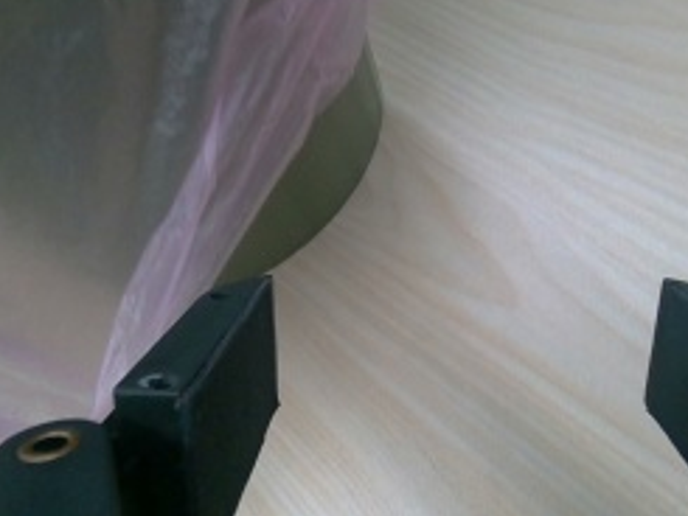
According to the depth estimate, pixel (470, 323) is 20.1 centimeters from the camera.
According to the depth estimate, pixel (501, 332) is 19.6 centimeters from the camera.
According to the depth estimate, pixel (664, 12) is 23.7 centimeters from the camera.
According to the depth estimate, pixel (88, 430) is 7.0 centimeters from the camera.
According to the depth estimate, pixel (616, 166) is 21.1 centimeters from the camera.
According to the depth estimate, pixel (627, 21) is 24.1 centimeters from the camera.
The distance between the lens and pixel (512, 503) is 17.0 centimeters.
